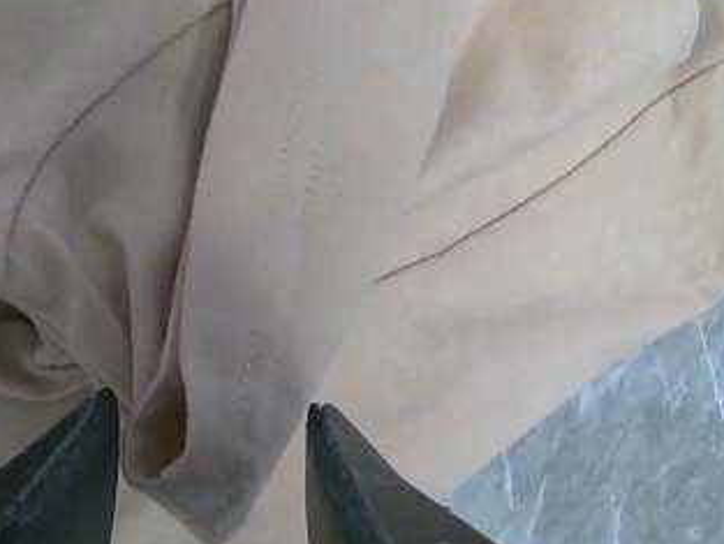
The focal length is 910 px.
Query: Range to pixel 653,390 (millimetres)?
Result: 302 millimetres or so.
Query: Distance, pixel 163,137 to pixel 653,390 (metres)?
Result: Around 0.196 metres.
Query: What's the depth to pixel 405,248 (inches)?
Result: I'd say 8.7 inches.
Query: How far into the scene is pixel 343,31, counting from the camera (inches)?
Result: 7.0 inches from the camera.
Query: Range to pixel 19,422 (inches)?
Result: Approximately 6.5 inches.
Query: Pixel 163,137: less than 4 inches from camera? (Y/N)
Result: N
